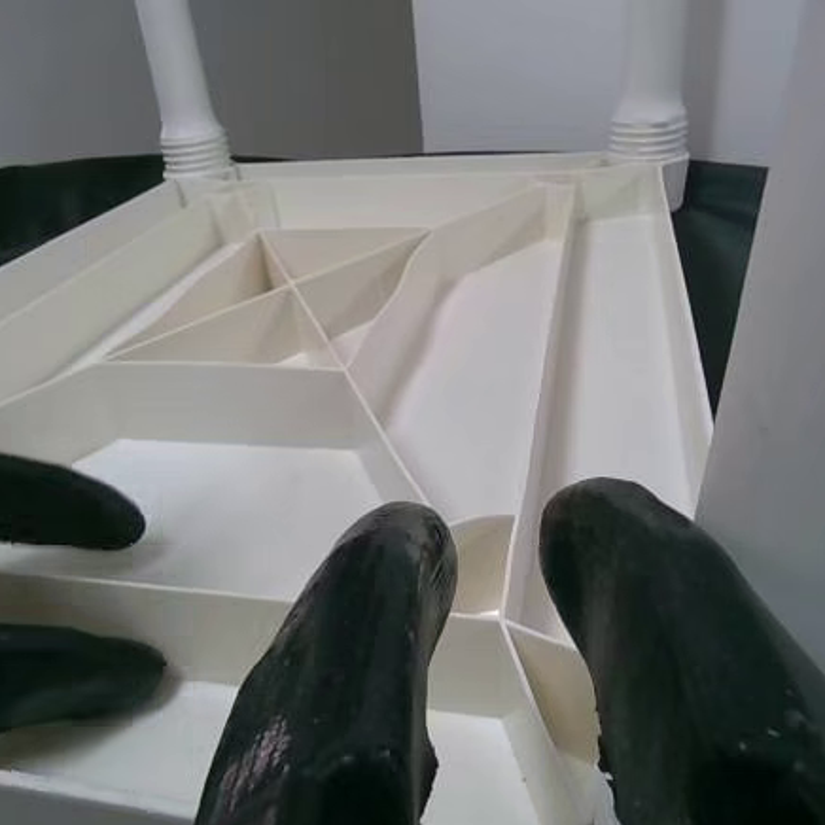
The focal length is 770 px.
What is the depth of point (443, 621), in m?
0.086
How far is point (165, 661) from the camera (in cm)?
18.5
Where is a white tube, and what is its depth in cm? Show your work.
Position in the image: (651, 114)
Edge pixels: (619, 105), (684, 105)
Apparent span = 684 - 619 = 65 px
Physical span ≈ 3.7 cm
Depth = focal length * physical span / apparent span = 770 * 3.7 / 65 = 43.8 cm
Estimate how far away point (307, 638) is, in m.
0.069
